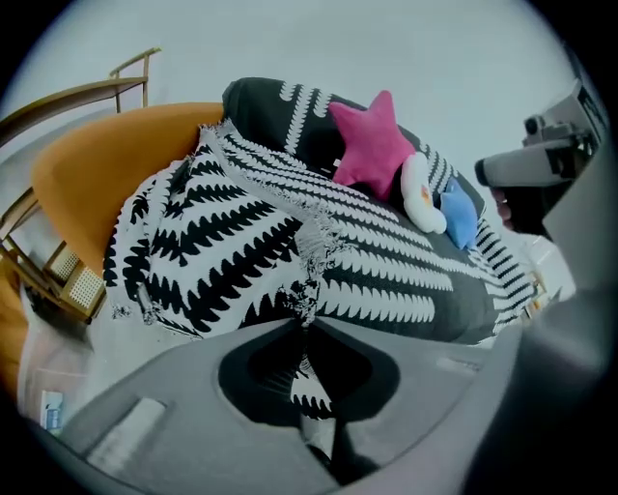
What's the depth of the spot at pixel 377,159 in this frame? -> 39.0 cm
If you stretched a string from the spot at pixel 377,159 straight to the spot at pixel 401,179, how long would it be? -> 12.0 cm
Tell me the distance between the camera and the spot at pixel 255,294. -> 15.3 cm
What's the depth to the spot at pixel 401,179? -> 42.9 cm
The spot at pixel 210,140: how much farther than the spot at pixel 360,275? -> 4.0 cm
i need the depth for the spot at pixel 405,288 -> 22.4 cm
